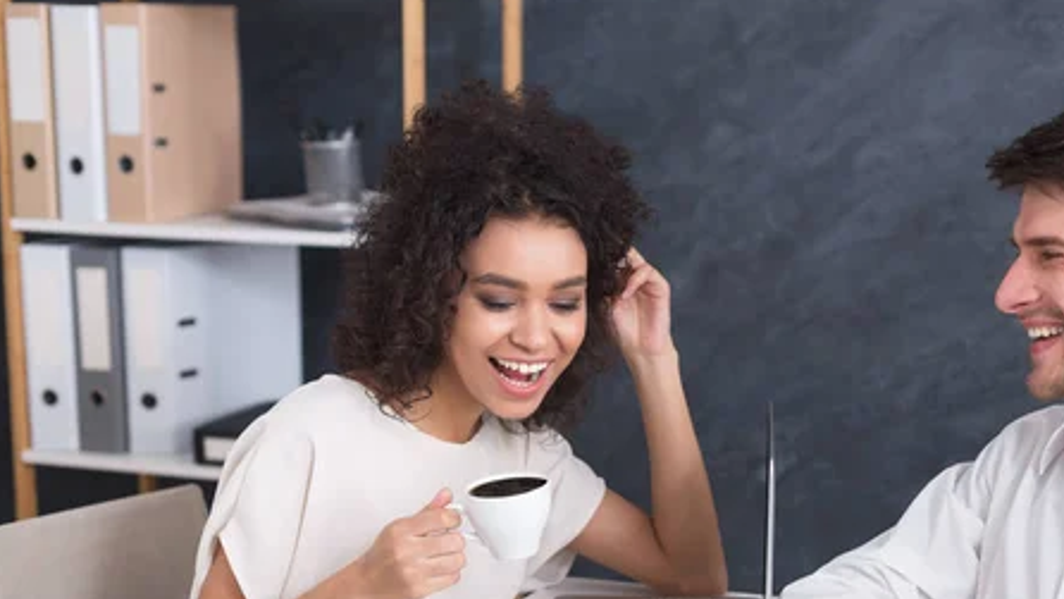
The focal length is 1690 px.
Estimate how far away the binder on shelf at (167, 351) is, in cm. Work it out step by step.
Edges: (163, 246), (171, 457)
Physical size ≈ 37.4 cm
Apparent size = √((171 − 163)² + (457 − 246)²) = 211 px
Distance = focal length × physical size ÷ apparent size = 1690 × 37.4 ÷ 211 = 299.6 cm
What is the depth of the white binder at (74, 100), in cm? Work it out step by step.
Edges: (74, 4), (83, 222)
Physical size ≈ 37.8 cm
Apparent size = √((83 − 74)² + (222 − 4)²) = 218 px
Distance = focal length × physical size ÷ apparent size = 1690 × 37.8 ÷ 218 = 293.0 cm
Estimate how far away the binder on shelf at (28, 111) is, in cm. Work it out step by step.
Edges: (25, 3), (36, 218)
Physical size ≈ 37.6 cm
Apparent size = √((36 − 25)² + (218 − 3)²) = 215 px
Distance = focal length × physical size ÷ apparent size = 1690 × 37.6 ÷ 215 = 295.6 cm
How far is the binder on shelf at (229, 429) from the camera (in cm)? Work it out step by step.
Edges: (266, 401), (209, 465)
Physical size ≈ 15.1 cm
Apparent size = √((266 − 209)² + (465 − 401)²) = 86 px
Distance = focal length × physical size ÷ apparent size = 1690 × 15.1 ÷ 86 = 296.7 cm
